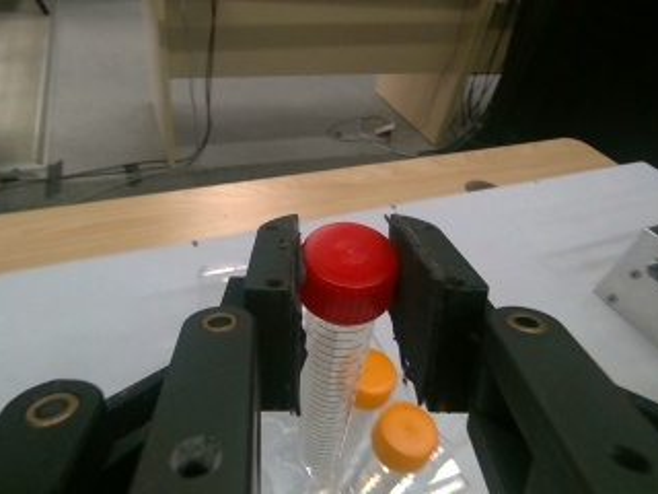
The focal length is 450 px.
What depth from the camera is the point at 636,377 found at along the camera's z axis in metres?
0.342

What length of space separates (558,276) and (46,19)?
3.116m

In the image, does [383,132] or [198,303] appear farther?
[383,132]

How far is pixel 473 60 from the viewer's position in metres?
1.752

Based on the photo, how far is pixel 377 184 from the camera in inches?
20.40

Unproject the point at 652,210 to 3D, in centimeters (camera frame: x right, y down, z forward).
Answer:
(36.4, -4.1, 52.7)

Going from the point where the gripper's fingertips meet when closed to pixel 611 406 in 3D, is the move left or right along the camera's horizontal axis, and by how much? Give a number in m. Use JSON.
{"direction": "right", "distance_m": 0.031}

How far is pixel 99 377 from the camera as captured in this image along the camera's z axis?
268 millimetres

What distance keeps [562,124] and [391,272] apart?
4.755 feet

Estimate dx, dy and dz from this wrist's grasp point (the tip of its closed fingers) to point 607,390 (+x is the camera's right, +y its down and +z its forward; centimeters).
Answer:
(3.2, 1.5, -5.6)

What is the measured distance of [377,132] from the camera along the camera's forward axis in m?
2.048

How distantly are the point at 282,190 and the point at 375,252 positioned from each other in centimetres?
39.4

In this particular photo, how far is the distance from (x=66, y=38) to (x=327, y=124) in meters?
1.578

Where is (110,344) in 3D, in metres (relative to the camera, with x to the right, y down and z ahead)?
(-0.146, 0.065, 0.286)

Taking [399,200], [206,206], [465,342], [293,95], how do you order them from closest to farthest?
1. [465,342]
2. [206,206]
3. [399,200]
4. [293,95]

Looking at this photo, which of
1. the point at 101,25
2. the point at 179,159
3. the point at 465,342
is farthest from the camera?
the point at 101,25

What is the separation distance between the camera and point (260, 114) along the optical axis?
6.581ft

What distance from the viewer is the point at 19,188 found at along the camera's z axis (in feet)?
4.509

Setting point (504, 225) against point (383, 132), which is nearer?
point (504, 225)

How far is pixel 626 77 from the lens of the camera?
1.157m

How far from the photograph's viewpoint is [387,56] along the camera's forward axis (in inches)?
64.97

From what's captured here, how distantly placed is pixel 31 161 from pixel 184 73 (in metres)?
0.646

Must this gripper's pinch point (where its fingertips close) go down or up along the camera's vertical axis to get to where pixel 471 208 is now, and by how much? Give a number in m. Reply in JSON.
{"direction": "up", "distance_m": 0.041}

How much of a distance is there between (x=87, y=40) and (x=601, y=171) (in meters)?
2.663

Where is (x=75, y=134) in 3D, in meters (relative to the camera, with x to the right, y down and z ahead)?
(-0.986, -0.435, 1.660)

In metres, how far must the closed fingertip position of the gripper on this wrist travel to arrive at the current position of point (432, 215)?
0.357

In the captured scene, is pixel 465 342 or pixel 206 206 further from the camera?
pixel 206 206
